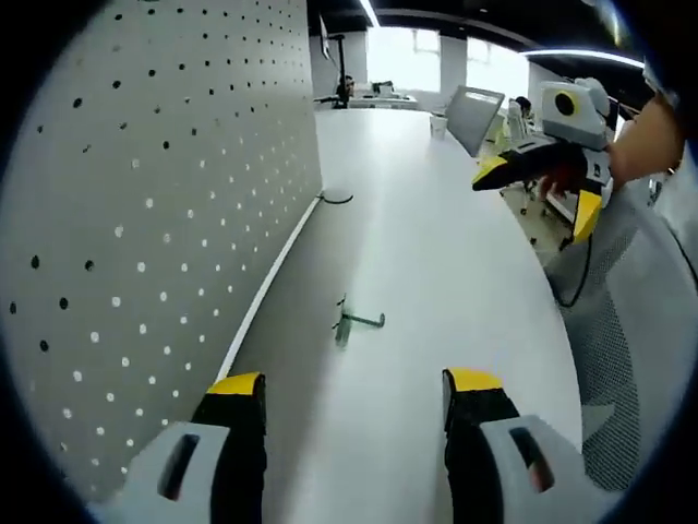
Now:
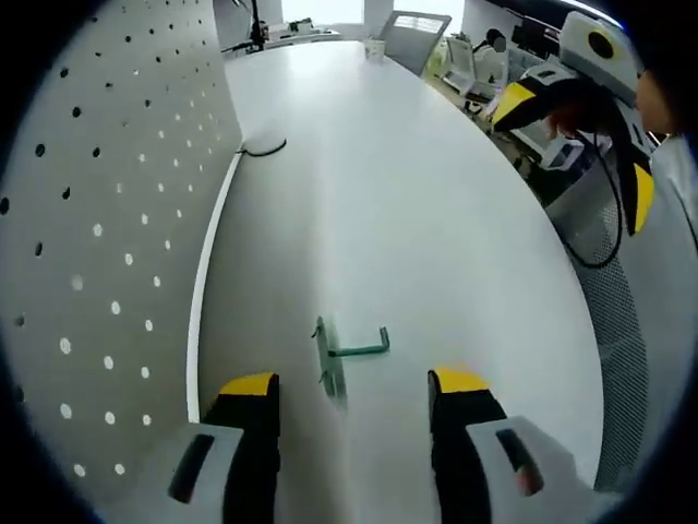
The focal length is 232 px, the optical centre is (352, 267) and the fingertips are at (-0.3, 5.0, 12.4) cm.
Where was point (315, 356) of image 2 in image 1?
[334, 316]
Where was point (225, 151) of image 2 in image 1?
[305, 190]
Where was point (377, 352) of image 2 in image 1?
[375, 325]
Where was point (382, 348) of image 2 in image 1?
[378, 324]
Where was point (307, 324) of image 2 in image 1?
[335, 297]
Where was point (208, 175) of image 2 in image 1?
[288, 202]
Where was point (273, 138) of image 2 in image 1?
[345, 190]
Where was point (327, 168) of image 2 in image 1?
[378, 219]
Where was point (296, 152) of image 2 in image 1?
[360, 204]
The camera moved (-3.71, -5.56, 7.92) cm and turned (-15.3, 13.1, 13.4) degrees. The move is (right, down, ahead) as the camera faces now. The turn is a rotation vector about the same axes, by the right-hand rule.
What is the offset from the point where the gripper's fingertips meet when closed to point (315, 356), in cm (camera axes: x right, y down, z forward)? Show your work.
Same point in image 1: (334, 316)
Lens distortion: small
Without the rotation = (334, 316) rotated by (15.3, -13.1, -13.4) degrees = (285, 264)
Parallax in y = 264 − 356 = -92 px
Pixels from centre = 264 − 267 = -3 px
Depth = (focal length × move down − pixels from centre × move ahead) ÷ parallax = (232 × (-5.56) − (-3) × 7.92) ÷ (-92) = (-1289.92 − (-23.76)) ÷ (-92) = -1266.16 ÷ (-92) = 13.8 cm
Right of the camera ≈ -2.3 cm
Down from the camera ≈ 5.6 cm
From the fingertips = (right, down, depth) − fingertips = (-2.3, 5.6, 13.8) − (-0.3, 5.0, 12.4) = (-2.0, 0.6, 1.4) cm
Between the fingers? maybe
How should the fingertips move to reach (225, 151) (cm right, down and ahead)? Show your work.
Same point in image 1: (305, 190)
Lens distortion: too large to triangulate
Estimated depth ≈ 19.0 cm
Right of the camera ≈ -13.0 cm
Down from the camera ≈ -11.9 cm
From the fingertips = (right, down, depth) − fingertips = (-13.0, -11.9, 19.0) − (-0.3, 5.0, 12.4) = (-12.7, -16.9, 6.6) cm
Between the fingers? no
